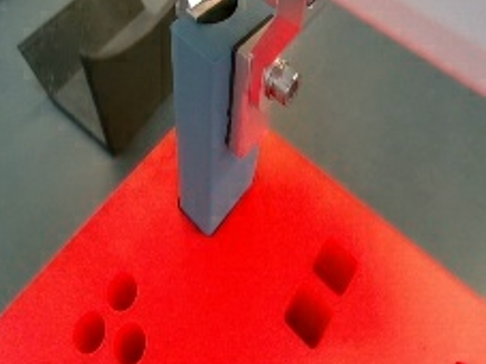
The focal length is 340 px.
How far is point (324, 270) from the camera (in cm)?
18.4
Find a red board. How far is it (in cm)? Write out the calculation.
Position in the image: (307, 324)
Edge pixels: (22, 295), (474, 295)
Size in pixels = 474 - 22 = 452 px
Physical size ≈ 21.9 cm
Distance = focal length · physical size / size in pixels = 340 · 21.9 / 452 = 16.5 cm
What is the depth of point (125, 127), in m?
0.258
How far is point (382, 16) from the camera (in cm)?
6.7
